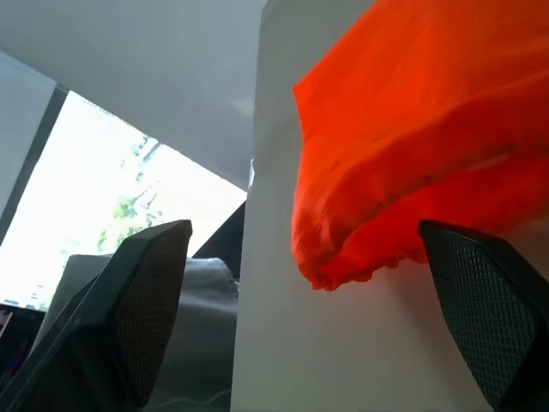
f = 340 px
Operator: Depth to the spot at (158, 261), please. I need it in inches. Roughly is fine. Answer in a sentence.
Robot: Along the camera's viewing axis, the spot at (158, 261) is 3 inches out.
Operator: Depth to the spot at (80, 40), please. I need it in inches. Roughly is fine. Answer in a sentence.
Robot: Along the camera's viewing axis, the spot at (80, 40) is 33 inches out.
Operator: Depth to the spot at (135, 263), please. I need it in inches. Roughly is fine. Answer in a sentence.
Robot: Along the camera's viewing axis, the spot at (135, 263) is 3 inches out.
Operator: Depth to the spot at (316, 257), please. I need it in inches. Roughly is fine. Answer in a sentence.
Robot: Along the camera's viewing axis, the spot at (316, 257) is 5 inches out.
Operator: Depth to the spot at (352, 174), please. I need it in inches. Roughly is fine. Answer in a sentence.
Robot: Along the camera's viewing axis, the spot at (352, 174) is 4 inches out.
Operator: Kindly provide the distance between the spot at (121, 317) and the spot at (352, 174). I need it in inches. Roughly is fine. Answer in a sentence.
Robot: The distance from the spot at (121, 317) to the spot at (352, 174) is 3 inches.
